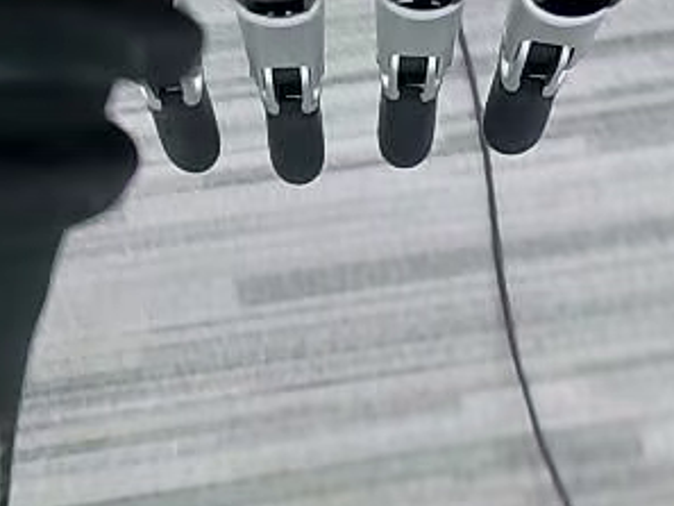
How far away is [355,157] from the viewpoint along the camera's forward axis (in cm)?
71.2

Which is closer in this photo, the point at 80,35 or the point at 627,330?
the point at 80,35

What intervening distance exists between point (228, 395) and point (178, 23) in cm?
55.9

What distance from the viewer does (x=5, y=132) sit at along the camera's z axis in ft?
0.176

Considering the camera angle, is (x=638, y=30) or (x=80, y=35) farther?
(x=638, y=30)

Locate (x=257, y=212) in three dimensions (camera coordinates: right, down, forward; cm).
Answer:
(-7.7, -3.9, 68.7)

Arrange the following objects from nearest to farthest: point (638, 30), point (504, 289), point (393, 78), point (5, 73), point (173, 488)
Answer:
point (5, 73)
point (393, 78)
point (173, 488)
point (504, 289)
point (638, 30)

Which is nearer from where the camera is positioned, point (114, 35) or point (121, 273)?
point (114, 35)

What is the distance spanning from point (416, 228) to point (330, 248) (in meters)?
0.082

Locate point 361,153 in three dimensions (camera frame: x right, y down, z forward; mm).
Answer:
(23, -97, 713)

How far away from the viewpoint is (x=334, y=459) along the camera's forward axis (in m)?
0.579

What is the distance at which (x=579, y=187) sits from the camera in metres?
0.691

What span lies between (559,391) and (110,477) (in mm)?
383

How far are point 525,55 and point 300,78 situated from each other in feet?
0.158

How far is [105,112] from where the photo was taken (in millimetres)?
65

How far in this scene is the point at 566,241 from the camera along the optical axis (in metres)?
0.666

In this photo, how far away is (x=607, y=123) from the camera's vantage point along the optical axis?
2.364 feet

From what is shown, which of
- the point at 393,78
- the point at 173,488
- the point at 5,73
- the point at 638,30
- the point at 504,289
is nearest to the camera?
the point at 5,73

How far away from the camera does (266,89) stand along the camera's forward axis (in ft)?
0.558

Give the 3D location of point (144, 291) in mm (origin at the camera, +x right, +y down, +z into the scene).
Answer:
(-180, 35, 650)

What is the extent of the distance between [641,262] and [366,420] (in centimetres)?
28.1

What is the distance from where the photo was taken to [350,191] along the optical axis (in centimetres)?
69.5

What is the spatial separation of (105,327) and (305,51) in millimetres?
535
